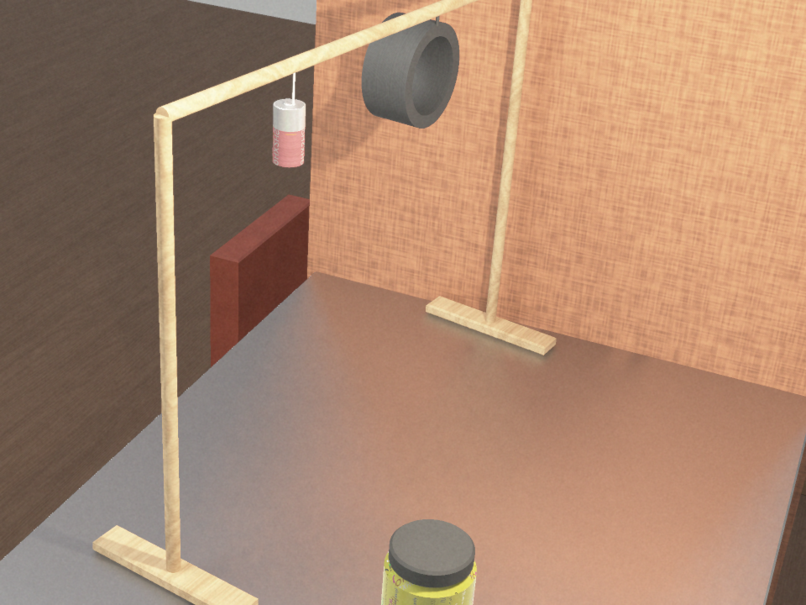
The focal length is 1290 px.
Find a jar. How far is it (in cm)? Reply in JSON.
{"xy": [429, 565], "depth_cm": 91.5}
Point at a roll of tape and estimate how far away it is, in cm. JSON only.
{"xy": [398, 71], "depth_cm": 118.5}
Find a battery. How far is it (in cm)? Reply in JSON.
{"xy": [289, 133], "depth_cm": 104.4}
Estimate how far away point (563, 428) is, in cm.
135.5
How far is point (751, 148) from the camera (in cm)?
134.9
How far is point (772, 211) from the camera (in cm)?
136.9
